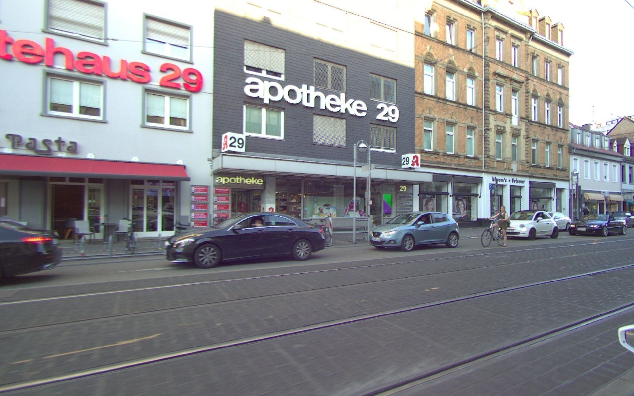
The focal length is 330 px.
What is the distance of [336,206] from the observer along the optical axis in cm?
1942

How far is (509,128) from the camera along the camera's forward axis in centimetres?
2727

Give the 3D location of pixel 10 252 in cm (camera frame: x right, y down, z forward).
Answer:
(-588, 96, 618)

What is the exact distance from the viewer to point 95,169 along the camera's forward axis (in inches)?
464

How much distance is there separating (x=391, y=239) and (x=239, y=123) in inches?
363

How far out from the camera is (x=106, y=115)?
13.3 m

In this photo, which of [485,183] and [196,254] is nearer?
[196,254]

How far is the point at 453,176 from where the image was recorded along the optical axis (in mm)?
23865

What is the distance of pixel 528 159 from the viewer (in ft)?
95.3

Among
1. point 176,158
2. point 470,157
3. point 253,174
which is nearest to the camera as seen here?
point 176,158

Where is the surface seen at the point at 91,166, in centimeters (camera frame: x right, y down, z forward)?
(-839, -119, 1200)

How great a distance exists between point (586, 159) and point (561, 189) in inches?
249

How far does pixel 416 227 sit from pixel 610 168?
133 feet

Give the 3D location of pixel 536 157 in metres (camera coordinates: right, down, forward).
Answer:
(19.90, -3.77, 29.78)

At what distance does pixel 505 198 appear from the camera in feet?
88.3

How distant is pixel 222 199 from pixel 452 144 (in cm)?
1740

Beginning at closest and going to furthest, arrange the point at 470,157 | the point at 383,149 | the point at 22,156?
the point at 22,156 < the point at 383,149 < the point at 470,157

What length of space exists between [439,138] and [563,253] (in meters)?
14.6

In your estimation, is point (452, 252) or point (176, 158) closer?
point (452, 252)

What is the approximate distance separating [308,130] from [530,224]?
12.5 meters

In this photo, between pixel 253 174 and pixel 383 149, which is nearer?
pixel 253 174

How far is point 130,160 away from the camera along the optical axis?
13.6 metres

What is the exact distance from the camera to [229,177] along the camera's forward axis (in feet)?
51.4
